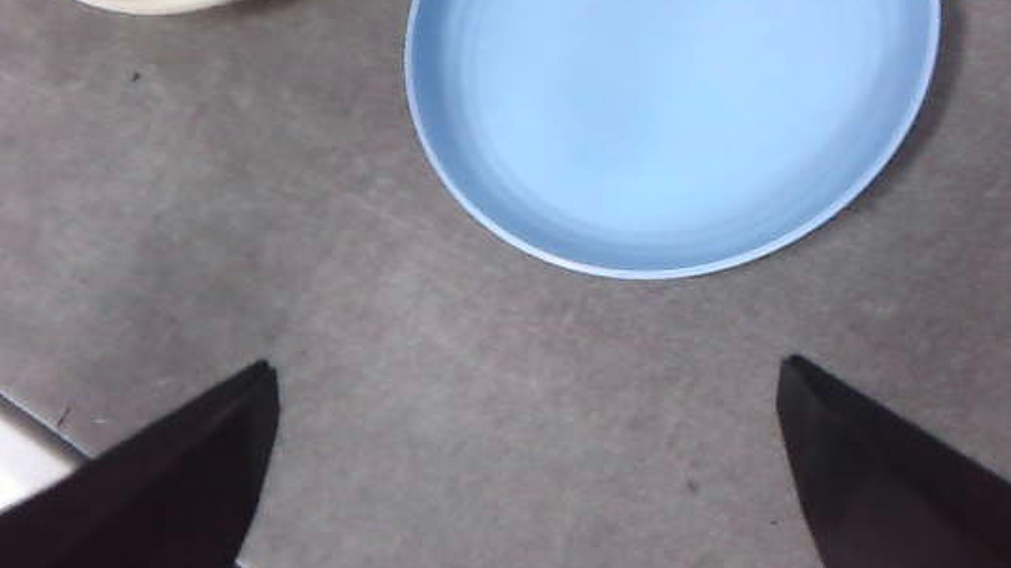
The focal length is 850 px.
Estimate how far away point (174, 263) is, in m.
0.376
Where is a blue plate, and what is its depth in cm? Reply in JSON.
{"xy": [674, 19], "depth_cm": 34.2}
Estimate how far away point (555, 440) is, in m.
0.312
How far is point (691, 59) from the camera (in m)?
0.336
